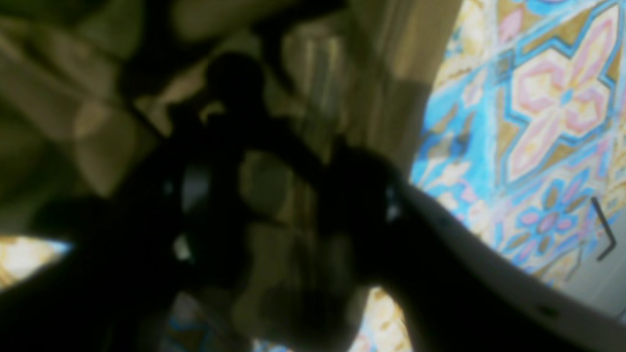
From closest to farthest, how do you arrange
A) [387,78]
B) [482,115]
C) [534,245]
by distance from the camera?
1. [387,78]
2. [482,115]
3. [534,245]

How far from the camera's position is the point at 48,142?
79 mm

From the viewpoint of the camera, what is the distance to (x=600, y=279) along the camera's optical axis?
31.2 cm

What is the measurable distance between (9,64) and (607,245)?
39.1 cm

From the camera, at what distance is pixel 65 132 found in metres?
0.080

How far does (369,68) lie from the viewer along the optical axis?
0.108 m

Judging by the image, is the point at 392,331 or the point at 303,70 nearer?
the point at 303,70

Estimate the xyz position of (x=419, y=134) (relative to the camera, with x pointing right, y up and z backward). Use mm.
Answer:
(43, 17, -139)

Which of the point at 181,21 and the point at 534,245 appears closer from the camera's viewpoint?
the point at 181,21

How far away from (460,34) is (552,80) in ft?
0.238

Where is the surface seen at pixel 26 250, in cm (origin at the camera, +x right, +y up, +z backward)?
(-7.9, -2.0, -8.3)

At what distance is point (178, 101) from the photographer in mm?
90

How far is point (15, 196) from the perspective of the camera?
0.079 m

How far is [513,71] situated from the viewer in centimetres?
15.3

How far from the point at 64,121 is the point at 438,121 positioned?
0.134 metres

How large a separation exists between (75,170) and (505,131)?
0.182 metres

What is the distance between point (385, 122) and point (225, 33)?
2.37 inches

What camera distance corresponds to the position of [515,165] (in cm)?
18.8

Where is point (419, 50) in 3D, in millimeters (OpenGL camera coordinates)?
(34, 41, -113)

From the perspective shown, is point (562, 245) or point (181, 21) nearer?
point (181, 21)

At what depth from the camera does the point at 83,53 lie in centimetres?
7.6

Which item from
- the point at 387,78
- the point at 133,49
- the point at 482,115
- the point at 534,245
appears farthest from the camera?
the point at 534,245

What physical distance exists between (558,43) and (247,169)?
0.502 feet
